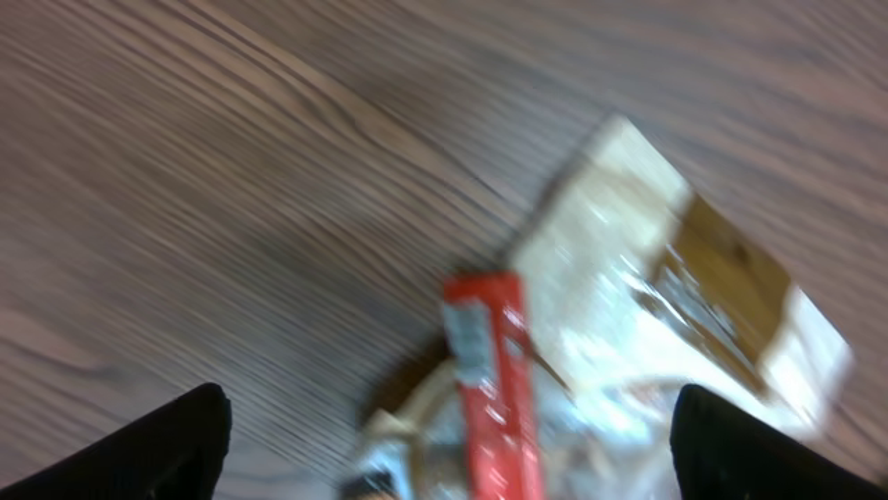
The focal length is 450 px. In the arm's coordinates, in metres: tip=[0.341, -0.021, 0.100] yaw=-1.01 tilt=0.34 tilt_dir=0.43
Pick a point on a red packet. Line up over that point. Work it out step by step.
Red packet: at (486, 325)
Spot straight below the gripper: (432, 297)
Error right in the image ≈ 0.022 m
Error up in the image ≈ -0.007 m
Image right, in the arm's axes = (cos(yaw), sin(yaw)) = (cos(-1.01), sin(-1.01)) = (0.532, -0.847)
Image up, in the arm's axes = (-sin(yaw), cos(yaw)) = (0.847, 0.532)
Move = error right × image right + error up × image up = 0.022 × (0.532, -0.847) + (-0.007) × (0.847, 0.532) = (0.006, -0.022) m
New position = tip + move = (0.341, -0.021) + (0.006, -0.022) = (0.347, -0.043) m
Distance to move = √(0.006² + (-0.022)²) = 0.023 m
Lined up before moving (within 0.02 m)? 0.023 ≥ 0.02, so no
